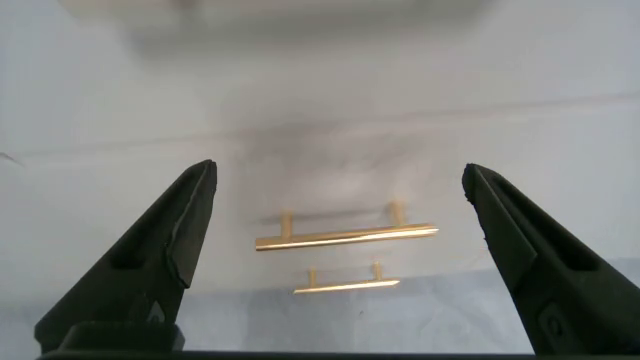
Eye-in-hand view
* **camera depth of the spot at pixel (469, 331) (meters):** 0.601
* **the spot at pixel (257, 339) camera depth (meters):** 0.627
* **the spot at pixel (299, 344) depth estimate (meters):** 0.623
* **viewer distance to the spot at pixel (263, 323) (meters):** 0.627
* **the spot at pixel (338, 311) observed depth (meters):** 0.637
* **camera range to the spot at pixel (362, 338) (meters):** 0.615
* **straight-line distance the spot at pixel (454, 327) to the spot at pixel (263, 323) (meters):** 0.360
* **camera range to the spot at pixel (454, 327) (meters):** 0.606
